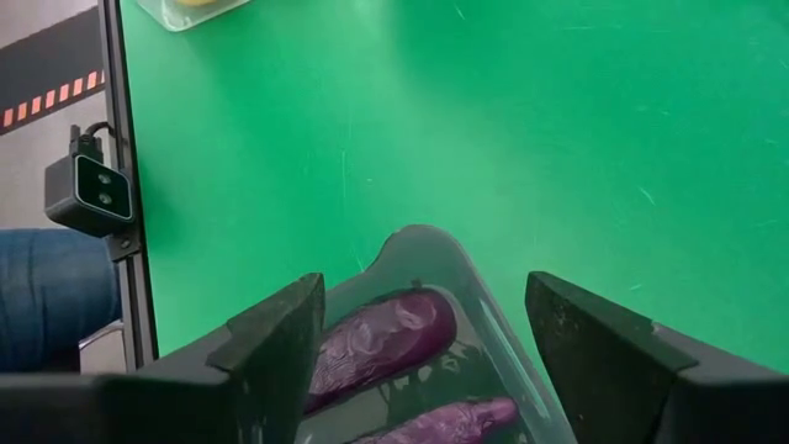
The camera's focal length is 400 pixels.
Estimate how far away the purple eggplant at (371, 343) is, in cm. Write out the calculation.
Real span ≈ 4.0 cm
Edges: (357, 311), (386, 377)
Apparent span = √((386 − 357)² + (377 − 311)²) = 72 px
Distance from the camera = focal length × real span / apparent span = 400 × 4.0 / 72 = 22.2 cm
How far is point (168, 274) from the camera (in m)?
0.309
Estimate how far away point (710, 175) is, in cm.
24.6
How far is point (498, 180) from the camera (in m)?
0.276
